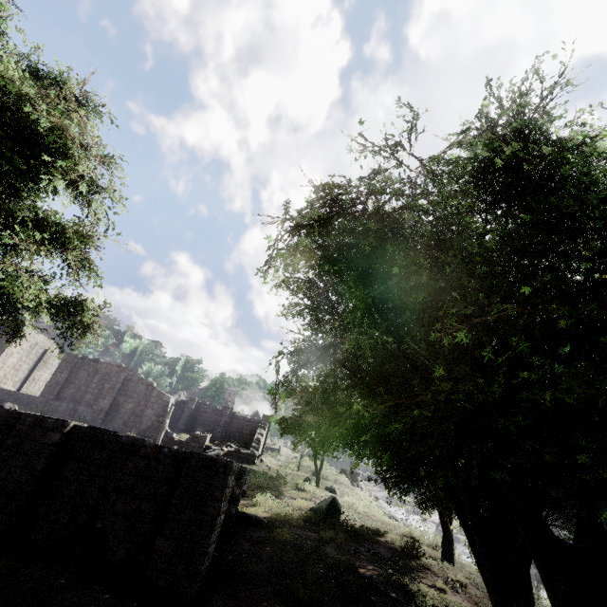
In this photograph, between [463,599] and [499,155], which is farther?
[463,599]

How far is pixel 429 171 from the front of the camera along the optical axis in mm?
3195

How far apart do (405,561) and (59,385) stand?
3091 centimetres

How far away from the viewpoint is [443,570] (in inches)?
480

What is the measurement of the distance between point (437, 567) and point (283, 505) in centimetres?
724

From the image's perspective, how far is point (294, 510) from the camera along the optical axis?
14.9 m

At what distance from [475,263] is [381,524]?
19.4 m

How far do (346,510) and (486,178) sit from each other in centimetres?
1973

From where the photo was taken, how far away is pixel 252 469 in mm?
24594

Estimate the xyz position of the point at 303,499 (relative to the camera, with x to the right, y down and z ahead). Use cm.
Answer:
(-3, 1184, 1834)

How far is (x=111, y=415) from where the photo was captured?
1077 inches

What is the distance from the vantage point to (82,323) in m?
10.0

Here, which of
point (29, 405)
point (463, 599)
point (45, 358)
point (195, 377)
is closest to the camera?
point (463, 599)

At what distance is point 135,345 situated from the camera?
219 ft

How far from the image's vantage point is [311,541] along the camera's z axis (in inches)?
468

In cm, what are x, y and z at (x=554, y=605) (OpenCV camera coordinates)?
(271, 326, 328)

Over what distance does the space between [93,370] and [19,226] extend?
27.2 metres

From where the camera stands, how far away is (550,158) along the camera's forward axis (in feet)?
13.5

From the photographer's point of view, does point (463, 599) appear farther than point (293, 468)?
No

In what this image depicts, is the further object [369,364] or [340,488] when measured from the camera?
[340,488]

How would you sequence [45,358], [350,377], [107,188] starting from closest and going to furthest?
1. [350,377]
2. [107,188]
3. [45,358]

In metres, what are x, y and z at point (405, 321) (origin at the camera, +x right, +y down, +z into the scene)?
(1.41, 0.26, 4.19)

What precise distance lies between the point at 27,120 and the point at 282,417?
81.2ft
